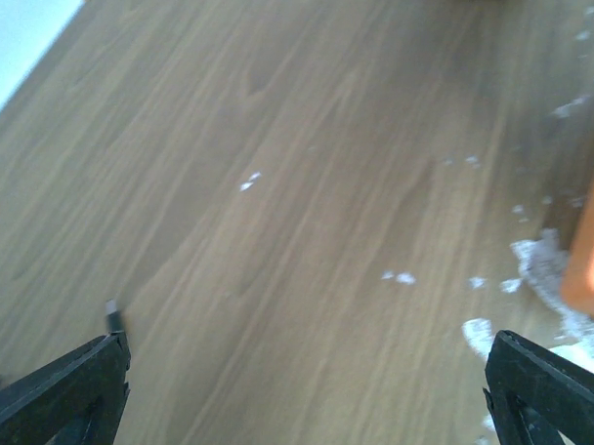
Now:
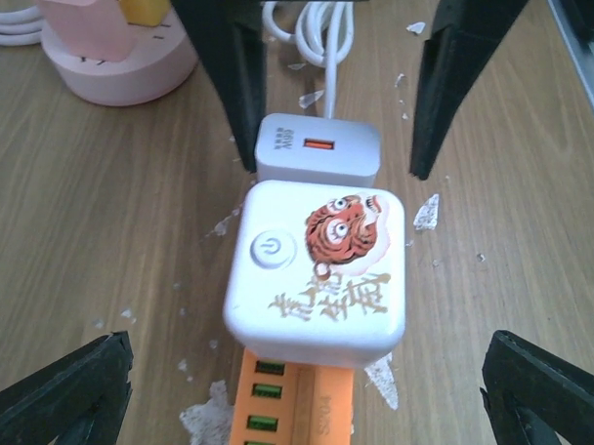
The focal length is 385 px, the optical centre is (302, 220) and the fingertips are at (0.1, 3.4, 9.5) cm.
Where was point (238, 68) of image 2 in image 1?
out of view
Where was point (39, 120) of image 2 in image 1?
[400, 0]
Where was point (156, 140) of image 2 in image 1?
[504, 27]
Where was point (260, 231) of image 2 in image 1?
out of view
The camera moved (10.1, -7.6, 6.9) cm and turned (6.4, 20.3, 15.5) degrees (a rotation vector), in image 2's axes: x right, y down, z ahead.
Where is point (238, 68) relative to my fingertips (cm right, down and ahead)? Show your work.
In image 1: out of view, so can't triangulate
Estimated depth ≈ 13.8 cm
Right of the camera = (x − centre x) × depth ÷ focal length = (238 − 302) × 13.8 ÷ 385 = -2.3 cm
Down from the camera = (y − centre y) × depth ÷ focal length = (68 − 220) × 13.8 ÷ 385 = -5.4 cm
From the fingertips = (right, down, depth) − fingertips = (-2.3, -5.4, 13.8) − (0.1, 3.4, 9.5) = (-2.4, -8.8, 4.3) cm
Between the fingers? no
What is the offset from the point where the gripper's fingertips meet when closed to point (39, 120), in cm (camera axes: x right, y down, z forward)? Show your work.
In image 1: (400, 0)
Lens distortion: small
Without the rotation = (400, 0) rotated by (-6.4, -20.3, -15.5) degrees = (208, 55)
Disparity in x = 208 − 39 = 169 px
Pixels from centre = 208 − 302 = -94 px
Depth = (focal length × move right − pixels from centre × move ahead) ÷ disparity = (385 × 10.1 − (-94) × 6.9) ÷ 169 = (3888.5 − (-648.6)) ÷ 169 = 4537.1 ÷ 169 = 26.8 cm
Right of the camera ≈ -18.5 cm
Down from the camera ≈ -7.1 cm
From the fingertips = (right, down, depth) − fingertips = (-18.5, -7.1, 26.8) − (0.1, 3.4, 9.5) = (-18.6, -10.5, 17.3) cm
Between the fingers? no
